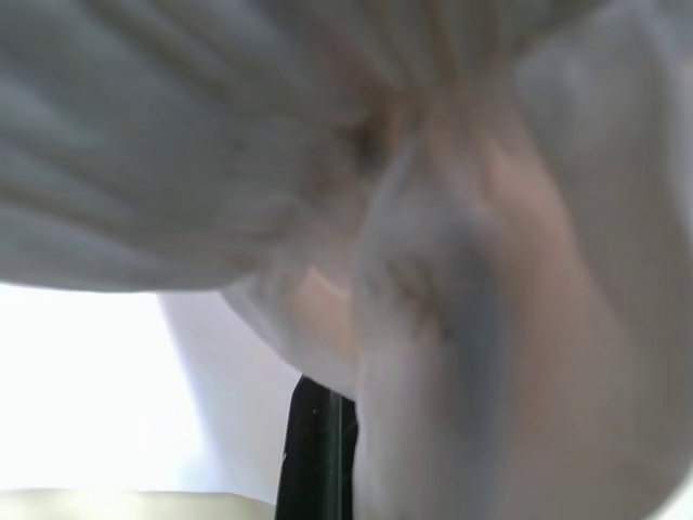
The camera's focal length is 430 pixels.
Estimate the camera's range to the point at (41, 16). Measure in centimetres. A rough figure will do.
8 centimetres.
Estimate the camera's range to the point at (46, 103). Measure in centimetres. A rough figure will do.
8 centimetres.
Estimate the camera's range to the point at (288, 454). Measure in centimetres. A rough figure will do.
6 centimetres.
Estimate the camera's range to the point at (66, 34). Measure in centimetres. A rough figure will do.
8 centimetres.
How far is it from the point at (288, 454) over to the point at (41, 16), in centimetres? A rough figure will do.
I get 9 centimetres.
